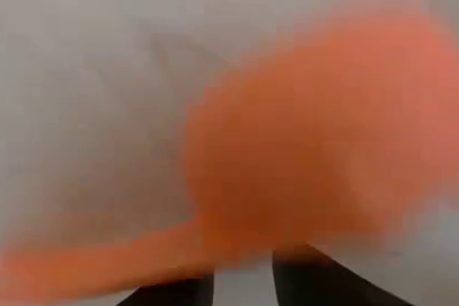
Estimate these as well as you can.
| Image-frame vertical shift to point the fingers at the orange cup @ (340, 138) | up |
| the handle @ (70, 265) from gripper fingertips | 5 centimeters |
| required lateral move for the orange cup @ (340, 138) | right |
